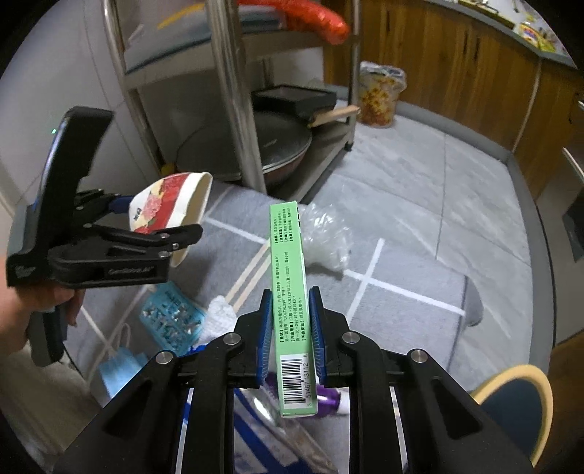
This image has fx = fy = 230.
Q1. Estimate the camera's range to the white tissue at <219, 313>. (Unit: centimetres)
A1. 20.3 centimetres.

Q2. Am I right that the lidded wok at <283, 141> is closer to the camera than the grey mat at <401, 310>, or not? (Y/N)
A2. N.

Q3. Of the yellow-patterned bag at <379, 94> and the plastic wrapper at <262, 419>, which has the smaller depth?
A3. The plastic wrapper.

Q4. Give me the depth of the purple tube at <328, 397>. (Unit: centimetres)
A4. 15.9 centimetres.

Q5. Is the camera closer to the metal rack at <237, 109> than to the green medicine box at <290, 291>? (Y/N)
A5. N.

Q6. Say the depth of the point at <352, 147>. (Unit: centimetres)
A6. 83.4 centimetres.

